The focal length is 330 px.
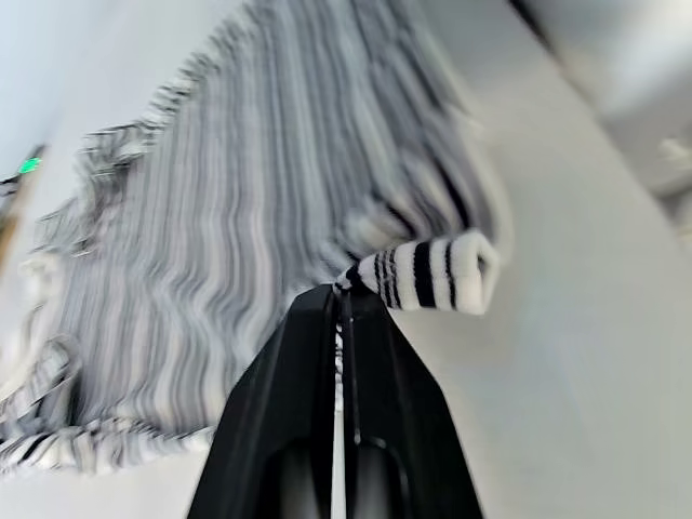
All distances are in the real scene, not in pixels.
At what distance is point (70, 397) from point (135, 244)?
0.133 metres

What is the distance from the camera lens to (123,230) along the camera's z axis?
324 millimetres

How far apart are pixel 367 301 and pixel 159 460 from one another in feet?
0.560

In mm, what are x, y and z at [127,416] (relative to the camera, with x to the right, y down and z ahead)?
(-135, 86, 202)

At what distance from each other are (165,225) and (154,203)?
47 millimetres

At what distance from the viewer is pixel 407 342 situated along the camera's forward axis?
69 mm

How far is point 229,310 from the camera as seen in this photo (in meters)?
0.194

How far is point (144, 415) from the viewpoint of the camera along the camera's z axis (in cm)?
19.6

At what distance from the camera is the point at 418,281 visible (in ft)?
0.285

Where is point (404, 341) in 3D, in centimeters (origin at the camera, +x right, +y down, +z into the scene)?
(1.2, 1.4, 6.9)

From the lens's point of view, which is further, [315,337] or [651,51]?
[651,51]

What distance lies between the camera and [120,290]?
0.936 ft

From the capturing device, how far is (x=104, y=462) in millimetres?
195

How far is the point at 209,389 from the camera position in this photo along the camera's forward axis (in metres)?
0.171

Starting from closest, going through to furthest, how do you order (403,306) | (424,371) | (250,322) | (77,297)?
(424,371) < (403,306) < (250,322) < (77,297)

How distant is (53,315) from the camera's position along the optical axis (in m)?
0.343

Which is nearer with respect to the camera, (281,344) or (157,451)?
(281,344)

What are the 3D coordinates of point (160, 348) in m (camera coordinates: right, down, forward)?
(-0.124, 0.048, 0.219)

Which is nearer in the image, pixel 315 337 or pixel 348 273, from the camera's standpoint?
pixel 315 337

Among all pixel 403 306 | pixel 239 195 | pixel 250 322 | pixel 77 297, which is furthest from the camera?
pixel 77 297

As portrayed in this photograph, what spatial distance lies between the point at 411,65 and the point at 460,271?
13.2 centimetres

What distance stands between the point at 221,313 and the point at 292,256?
0.060m

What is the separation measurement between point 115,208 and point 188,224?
16.2cm
